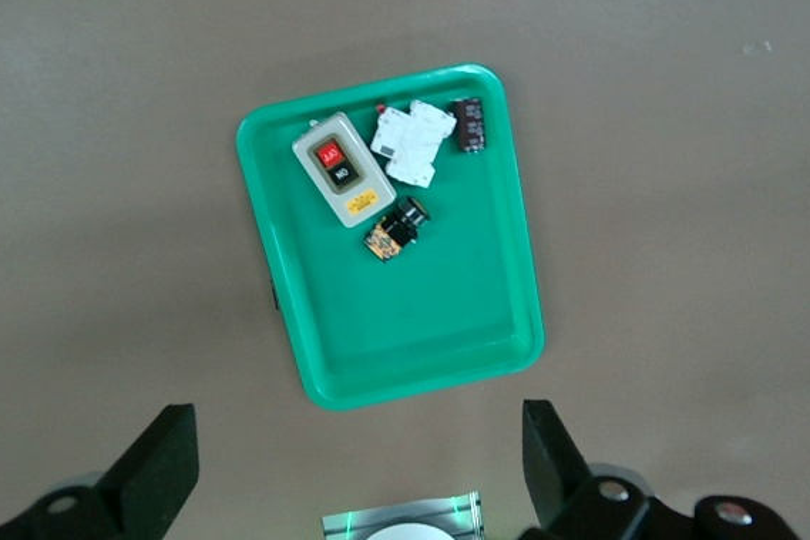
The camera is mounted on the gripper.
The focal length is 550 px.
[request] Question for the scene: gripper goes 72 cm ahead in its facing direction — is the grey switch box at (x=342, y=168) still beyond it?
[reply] no
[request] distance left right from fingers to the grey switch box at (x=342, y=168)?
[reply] Roughly 41 mm left for the grey switch box at (x=342, y=168).
